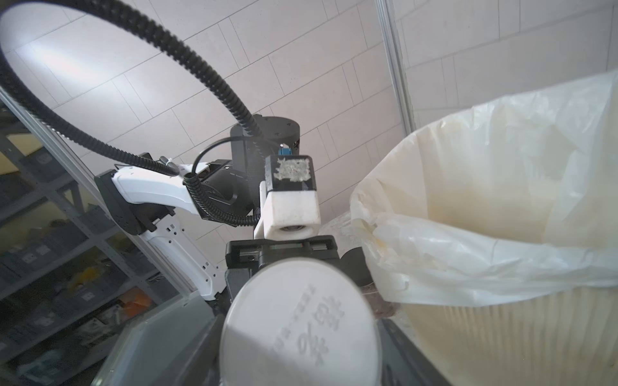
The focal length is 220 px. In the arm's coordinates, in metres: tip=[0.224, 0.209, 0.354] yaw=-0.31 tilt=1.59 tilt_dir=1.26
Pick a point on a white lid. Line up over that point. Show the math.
White lid: pixel (298, 320)
Where the gripper would land: (300, 328)
Gap right in the image ≈ 0.005 m
Gap up in the image ≈ -0.009 m, ignoring height (the point only appears above the landing spot because of the viewpoint)
Image right, in the arm's axes = (cos(yaw), sin(yaw)) = (cos(-0.31), sin(-0.31)) = (0.952, -0.305)
Image up, in the arm's axes = (-sin(yaw), cos(yaw)) = (0.305, 0.952)
Move = gap right × image right + gap up × image up = 0.005 × (0.952, -0.305) + (-0.009) × (0.305, 0.952) = (0.002, -0.010) m
Goal = tip + move = (0.224, 0.209) + (0.002, -0.010) = (0.226, 0.199) m
Length of the move = √(0.002² + (-0.010)²) = 0.010 m
Lined up before moving (within 0.02 m)? 0.010 < 0.02, so yes
